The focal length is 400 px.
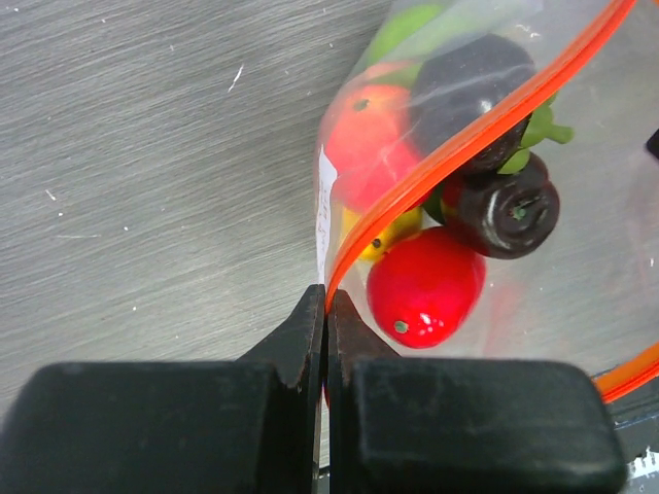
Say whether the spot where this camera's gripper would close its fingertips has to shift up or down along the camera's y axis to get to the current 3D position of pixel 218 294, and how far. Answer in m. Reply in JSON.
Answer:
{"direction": "down", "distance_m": 0.024}

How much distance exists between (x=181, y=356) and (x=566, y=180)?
1.269 feet

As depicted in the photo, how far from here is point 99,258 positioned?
13.80 inches

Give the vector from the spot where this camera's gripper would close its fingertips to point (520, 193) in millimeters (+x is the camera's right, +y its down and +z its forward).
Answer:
(96, -44, 49)

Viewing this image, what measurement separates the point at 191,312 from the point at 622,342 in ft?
1.373

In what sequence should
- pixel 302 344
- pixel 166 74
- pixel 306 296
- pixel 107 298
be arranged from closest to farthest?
pixel 302 344, pixel 306 296, pixel 166 74, pixel 107 298

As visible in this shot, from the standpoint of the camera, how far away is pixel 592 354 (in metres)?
0.397

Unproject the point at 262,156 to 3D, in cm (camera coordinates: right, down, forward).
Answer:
(-5.7, -7.8, 34.4)

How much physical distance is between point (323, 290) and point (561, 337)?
34.7 centimetres

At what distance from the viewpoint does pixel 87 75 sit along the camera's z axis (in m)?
0.323

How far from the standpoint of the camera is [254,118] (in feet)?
1.107

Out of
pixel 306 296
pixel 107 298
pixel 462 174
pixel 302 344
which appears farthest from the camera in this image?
pixel 107 298

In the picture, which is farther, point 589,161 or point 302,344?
point 589,161

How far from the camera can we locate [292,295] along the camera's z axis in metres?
0.368

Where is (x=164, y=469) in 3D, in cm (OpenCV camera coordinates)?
(-1.2, 1.6, 3.0)

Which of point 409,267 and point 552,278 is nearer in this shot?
point 409,267

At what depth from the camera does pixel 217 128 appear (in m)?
0.337

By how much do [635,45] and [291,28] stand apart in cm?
29.6

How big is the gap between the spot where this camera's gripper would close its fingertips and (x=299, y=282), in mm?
218

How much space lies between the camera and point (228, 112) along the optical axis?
33.5 cm

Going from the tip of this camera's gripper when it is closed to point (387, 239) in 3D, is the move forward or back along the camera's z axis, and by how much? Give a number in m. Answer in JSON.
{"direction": "forward", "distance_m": 0.091}

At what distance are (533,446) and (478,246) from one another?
19.6 centimetres

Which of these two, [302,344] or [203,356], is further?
[203,356]

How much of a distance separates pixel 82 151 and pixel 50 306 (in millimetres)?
140

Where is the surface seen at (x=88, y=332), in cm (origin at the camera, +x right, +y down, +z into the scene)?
(-21.8, 7.6, 36.2)

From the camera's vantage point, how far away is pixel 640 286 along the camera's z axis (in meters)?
0.387

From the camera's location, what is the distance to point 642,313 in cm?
39.2
